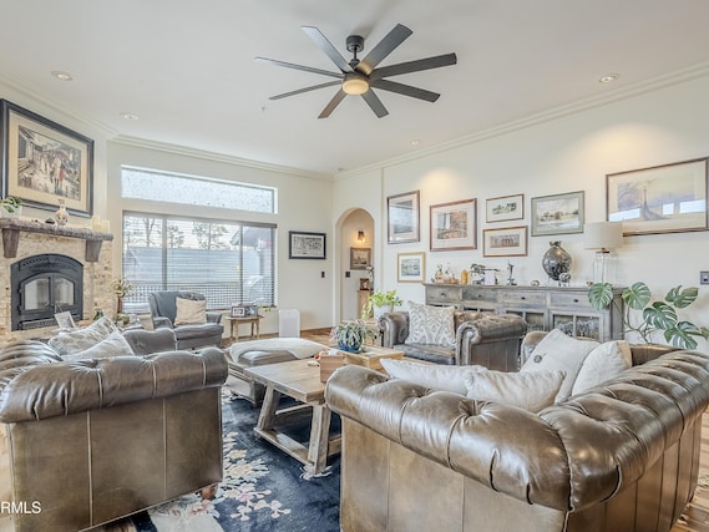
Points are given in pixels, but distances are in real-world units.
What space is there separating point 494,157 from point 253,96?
3155 mm

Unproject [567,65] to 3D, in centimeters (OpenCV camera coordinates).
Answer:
(192, -181, 366)

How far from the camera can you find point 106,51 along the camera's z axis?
3402mm

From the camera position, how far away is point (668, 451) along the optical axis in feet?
5.28

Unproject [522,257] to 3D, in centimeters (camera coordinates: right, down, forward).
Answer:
(210, -11, 505)

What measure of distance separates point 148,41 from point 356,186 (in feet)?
15.2

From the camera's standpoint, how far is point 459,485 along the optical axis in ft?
4.02

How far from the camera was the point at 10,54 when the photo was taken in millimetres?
3480

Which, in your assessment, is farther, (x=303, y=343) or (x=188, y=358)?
(x=303, y=343)

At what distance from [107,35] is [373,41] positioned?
210cm

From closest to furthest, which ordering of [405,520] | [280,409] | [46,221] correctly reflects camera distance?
[405,520] < [280,409] < [46,221]

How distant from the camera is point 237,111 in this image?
4.68m

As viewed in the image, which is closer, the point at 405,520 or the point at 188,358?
the point at 405,520

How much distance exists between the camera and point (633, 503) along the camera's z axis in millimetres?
1349

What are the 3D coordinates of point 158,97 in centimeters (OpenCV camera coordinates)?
(-211, -181, 432)

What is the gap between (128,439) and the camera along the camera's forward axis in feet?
5.98

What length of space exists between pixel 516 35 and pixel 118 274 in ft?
18.3

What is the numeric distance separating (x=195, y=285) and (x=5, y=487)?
438 cm

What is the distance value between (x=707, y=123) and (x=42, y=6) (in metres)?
5.52

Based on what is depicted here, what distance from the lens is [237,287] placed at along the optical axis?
6896 mm

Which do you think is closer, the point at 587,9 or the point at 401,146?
the point at 587,9

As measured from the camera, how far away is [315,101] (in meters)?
4.37

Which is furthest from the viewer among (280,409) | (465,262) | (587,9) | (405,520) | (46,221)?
(465,262)
